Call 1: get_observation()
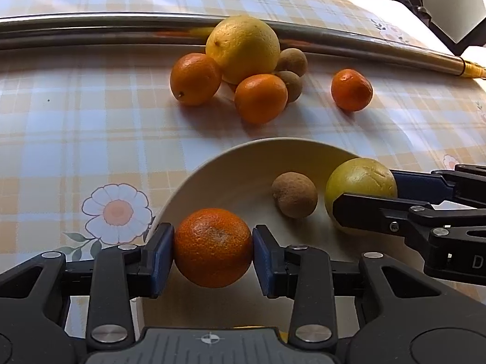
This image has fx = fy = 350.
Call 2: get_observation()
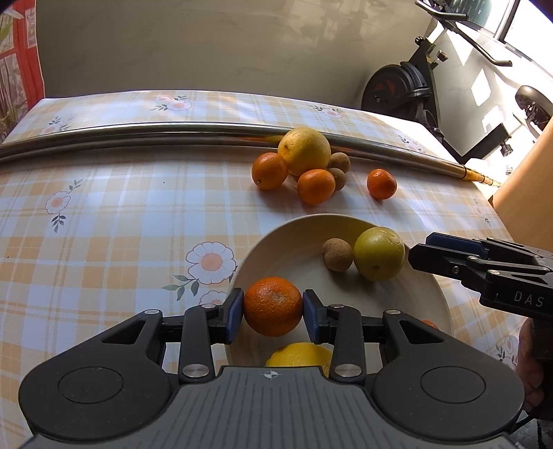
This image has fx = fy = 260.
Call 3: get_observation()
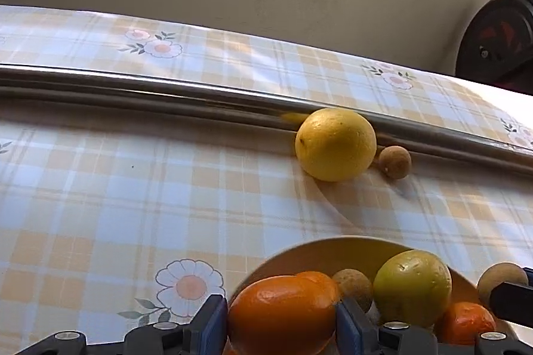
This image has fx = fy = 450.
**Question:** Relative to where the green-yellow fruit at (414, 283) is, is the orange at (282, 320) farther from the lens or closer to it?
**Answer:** Closer

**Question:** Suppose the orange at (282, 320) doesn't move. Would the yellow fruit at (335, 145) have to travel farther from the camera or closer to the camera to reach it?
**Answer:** Closer

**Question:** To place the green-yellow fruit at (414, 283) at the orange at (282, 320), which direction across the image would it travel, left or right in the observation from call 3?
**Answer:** Left

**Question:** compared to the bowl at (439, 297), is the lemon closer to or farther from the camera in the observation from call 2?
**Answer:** Closer

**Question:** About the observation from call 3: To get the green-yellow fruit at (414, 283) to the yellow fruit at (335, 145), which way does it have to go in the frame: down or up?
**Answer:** Up

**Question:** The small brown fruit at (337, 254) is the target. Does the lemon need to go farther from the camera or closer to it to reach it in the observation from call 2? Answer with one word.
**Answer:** Farther

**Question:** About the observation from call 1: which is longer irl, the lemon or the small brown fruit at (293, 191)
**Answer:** The lemon

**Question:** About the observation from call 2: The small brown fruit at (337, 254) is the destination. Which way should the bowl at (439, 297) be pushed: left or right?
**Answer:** Left

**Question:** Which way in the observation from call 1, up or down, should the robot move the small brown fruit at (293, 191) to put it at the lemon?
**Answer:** Up

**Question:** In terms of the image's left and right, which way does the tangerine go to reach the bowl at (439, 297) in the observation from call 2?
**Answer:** Right

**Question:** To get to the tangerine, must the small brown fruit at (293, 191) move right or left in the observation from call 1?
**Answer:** Left

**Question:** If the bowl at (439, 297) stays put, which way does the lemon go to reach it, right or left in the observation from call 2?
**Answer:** Right

